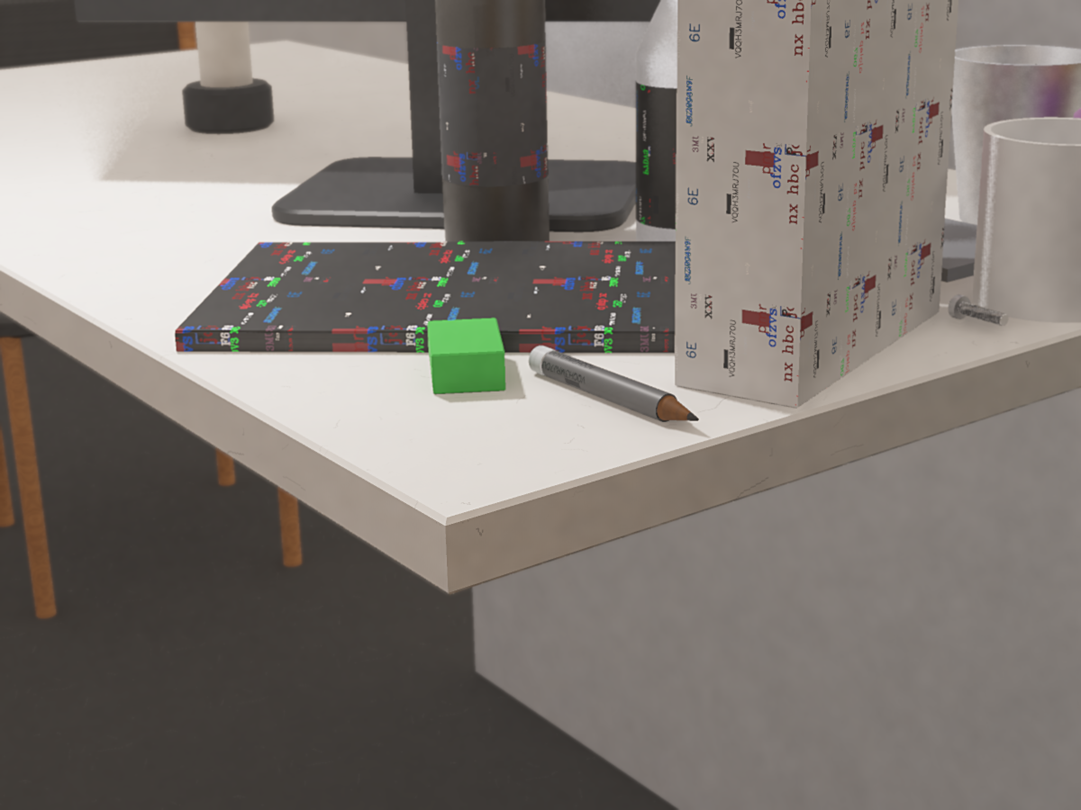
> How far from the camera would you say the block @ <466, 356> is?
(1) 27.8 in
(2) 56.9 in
1
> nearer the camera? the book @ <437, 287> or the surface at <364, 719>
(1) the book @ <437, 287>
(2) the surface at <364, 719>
1
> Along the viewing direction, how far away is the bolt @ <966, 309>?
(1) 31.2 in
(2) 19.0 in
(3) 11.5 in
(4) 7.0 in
1
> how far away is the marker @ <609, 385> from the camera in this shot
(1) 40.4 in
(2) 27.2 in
2
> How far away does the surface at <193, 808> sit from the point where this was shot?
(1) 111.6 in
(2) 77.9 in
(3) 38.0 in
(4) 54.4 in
2
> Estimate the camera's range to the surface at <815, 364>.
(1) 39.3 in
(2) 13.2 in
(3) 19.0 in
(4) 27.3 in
4
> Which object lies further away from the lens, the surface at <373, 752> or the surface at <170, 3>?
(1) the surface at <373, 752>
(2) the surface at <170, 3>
1
